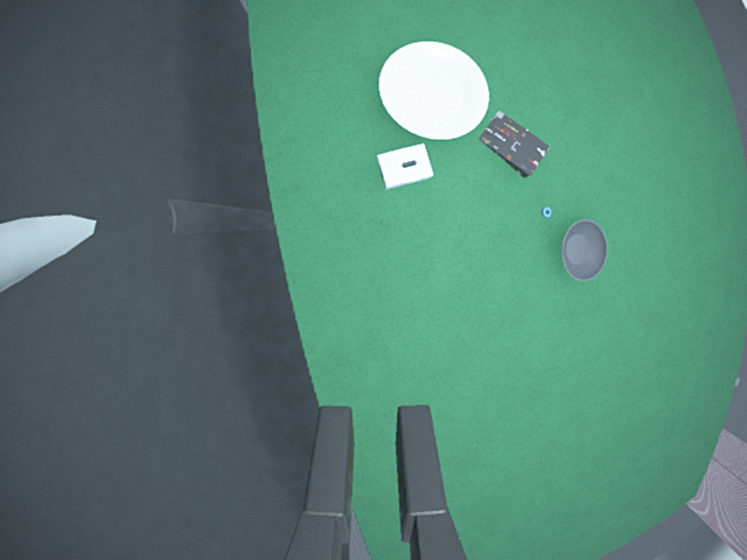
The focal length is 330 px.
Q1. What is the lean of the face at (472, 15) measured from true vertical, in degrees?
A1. 90

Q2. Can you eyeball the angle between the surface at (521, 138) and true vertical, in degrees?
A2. 76

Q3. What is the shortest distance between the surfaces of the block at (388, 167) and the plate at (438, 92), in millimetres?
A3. 14

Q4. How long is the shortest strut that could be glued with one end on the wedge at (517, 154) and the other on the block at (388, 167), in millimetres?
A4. 88

